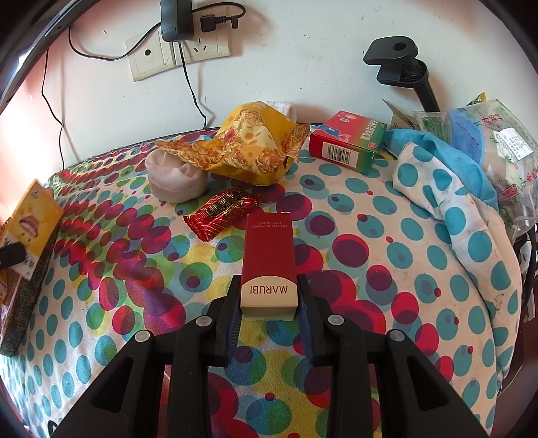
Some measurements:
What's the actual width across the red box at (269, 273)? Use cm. 2.8
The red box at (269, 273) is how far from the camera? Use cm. 10.8
